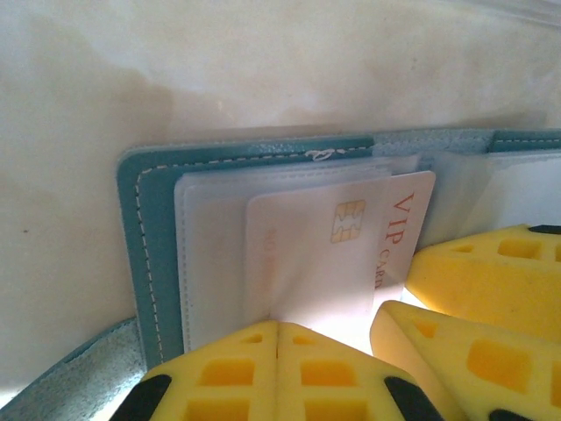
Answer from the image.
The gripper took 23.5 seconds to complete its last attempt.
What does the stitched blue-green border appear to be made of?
It seems to be made of leather or imitation leather.
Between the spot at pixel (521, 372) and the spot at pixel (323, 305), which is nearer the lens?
spot at pixel (521, 372)
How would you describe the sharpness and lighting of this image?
slightly soft, with a bright glare near the bottom
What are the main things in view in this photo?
a card holder, a card, yellow gripper fingers
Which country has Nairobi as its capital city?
Nairobi is the capital city of Kenya.
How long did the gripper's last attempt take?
It took 23.5 seconds.
